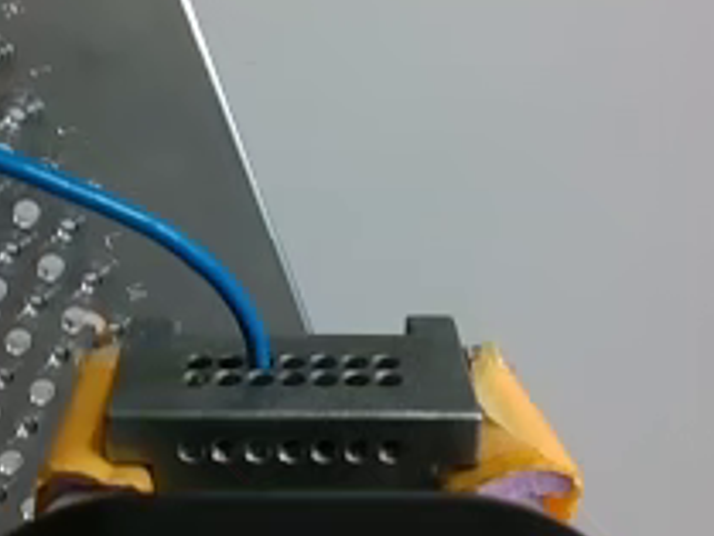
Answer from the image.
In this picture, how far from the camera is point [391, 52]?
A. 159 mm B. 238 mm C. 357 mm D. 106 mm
C.
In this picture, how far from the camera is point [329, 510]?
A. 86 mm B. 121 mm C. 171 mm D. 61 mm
A.
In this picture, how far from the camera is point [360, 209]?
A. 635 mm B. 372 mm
B.
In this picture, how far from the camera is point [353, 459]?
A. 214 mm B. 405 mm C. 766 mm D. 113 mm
D.
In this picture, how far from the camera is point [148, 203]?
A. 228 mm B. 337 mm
B.
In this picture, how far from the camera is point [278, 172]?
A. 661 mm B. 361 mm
B.
